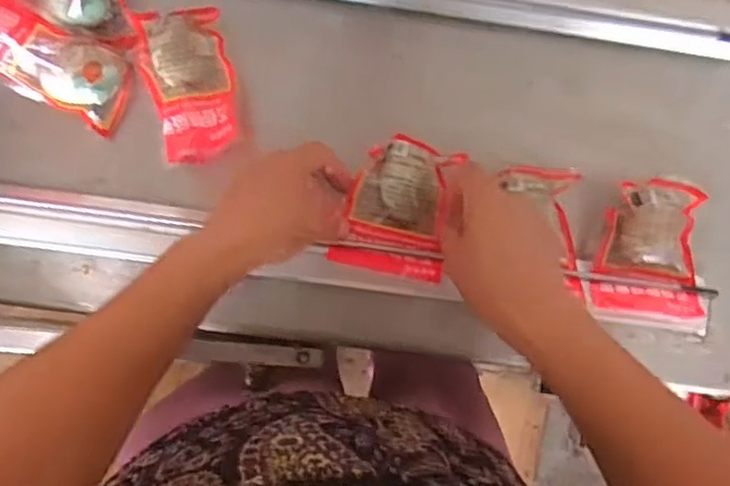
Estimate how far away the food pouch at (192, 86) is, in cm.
50.2
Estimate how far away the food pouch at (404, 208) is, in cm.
51.3
